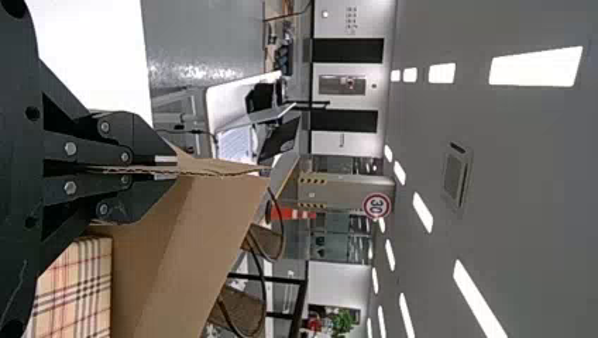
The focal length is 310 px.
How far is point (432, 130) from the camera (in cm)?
513.7
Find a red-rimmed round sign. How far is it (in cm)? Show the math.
Location: (377, 202)
Endpoints: (368, 215), (387, 196)
Span in pixels = √((387 − 368)² + (215 − 196)²) = 27 px
Actual span ≈ 48.5 cm
Distance from the camera = focal length × actual span / span in pixels = 310 × 48.5 / 27 = 556.9 cm
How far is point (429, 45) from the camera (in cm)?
550.9
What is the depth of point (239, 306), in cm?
175.9
